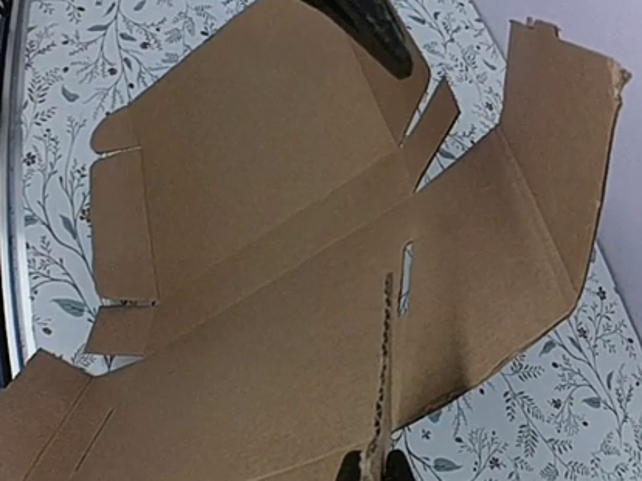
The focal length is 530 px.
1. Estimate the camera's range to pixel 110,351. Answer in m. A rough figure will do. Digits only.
0.43
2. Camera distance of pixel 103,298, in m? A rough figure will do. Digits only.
0.46
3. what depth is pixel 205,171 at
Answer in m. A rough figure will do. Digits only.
0.44
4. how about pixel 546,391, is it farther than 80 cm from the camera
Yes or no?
no
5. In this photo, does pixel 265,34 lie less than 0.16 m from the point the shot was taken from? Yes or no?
no
